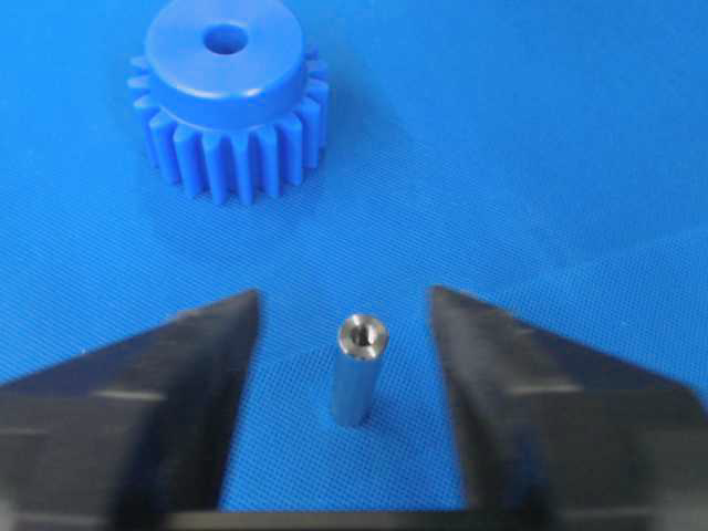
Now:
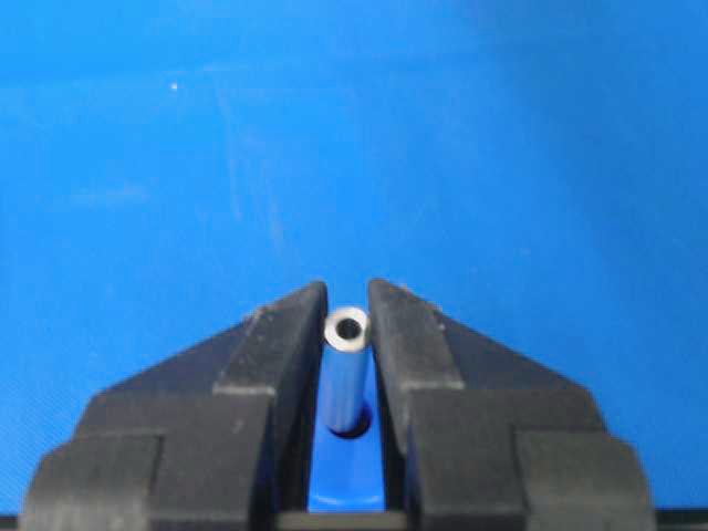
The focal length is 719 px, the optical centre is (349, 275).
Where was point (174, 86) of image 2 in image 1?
out of view
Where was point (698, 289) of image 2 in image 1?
out of view
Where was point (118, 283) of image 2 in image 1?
[20, 19]
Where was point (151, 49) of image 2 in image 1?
out of view
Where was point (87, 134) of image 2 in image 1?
out of view
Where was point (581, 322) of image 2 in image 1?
[457, 25]
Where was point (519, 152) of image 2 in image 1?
out of view
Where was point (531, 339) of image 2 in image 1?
[411, 39]
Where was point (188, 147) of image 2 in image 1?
out of view
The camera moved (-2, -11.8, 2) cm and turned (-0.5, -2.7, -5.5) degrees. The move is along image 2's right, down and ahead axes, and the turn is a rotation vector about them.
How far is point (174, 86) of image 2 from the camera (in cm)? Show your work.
In image 1: out of view, so can't triangulate
Depth by eye ≈ 32.2 cm
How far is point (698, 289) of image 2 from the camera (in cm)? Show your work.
In image 1: out of view, so can't triangulate
Depth by eye ≈ 28.4 cm
